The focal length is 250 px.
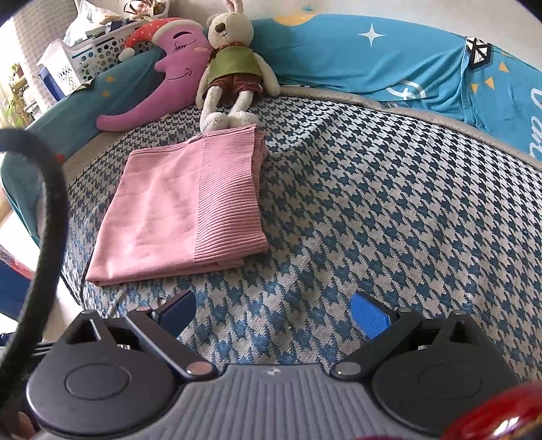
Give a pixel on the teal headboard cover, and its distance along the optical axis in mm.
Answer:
(390, 61), 347 mm

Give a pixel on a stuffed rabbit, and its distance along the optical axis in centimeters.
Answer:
[234, 71], 40.8 centimeters

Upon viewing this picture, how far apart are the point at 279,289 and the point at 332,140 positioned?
238 millimetres

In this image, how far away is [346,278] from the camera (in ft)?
0.706

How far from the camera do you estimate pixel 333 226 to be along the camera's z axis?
0.251 meters

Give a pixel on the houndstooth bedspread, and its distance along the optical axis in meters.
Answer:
(390,210), 0.254 meters

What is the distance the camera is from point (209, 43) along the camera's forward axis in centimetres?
47.7

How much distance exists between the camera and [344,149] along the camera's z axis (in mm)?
329

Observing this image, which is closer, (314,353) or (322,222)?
(314,353)

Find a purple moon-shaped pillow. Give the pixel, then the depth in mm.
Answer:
(179, 87), 464 mm

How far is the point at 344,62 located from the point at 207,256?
1.452 feet

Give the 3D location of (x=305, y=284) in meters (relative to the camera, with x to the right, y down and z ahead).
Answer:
(0.027, 0.043, 0.215)

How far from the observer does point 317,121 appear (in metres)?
0.366

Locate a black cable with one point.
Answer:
(55, 216)

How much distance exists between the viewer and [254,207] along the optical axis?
246 mm

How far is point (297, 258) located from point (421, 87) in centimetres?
38.7

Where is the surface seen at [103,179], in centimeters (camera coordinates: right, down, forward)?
(-29.9, -9.7, 36.4)

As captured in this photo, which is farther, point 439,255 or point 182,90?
point 182,90

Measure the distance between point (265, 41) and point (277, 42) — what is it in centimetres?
3.4

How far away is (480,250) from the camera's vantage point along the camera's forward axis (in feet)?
0.654

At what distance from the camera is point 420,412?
3.7 cm

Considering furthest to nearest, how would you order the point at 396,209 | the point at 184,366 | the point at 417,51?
the point at 417,51 > the point at 396,209 > the point at 184,366
